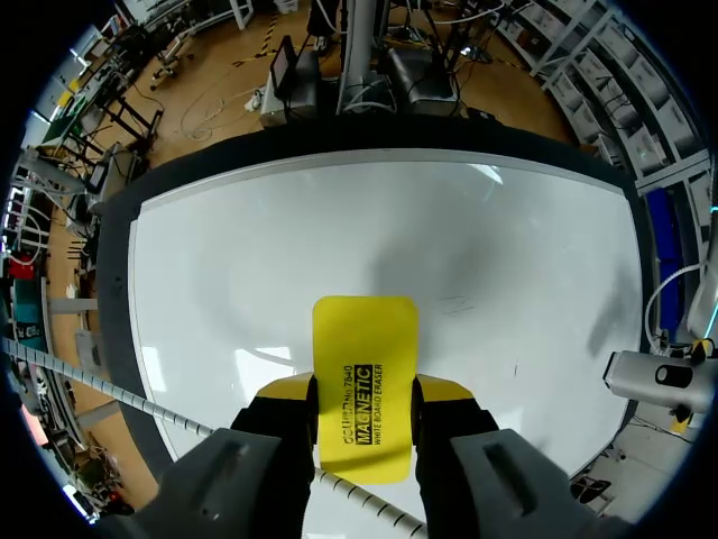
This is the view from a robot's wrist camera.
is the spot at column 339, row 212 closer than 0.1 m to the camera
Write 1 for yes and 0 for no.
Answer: 0
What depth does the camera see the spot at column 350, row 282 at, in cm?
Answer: 20.2 cm
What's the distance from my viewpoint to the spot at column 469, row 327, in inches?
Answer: 8.0 in
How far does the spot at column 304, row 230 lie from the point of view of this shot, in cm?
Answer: 20.3 cm
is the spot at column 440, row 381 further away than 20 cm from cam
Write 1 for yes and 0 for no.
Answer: 0
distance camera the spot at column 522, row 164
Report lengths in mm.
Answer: 221 mm
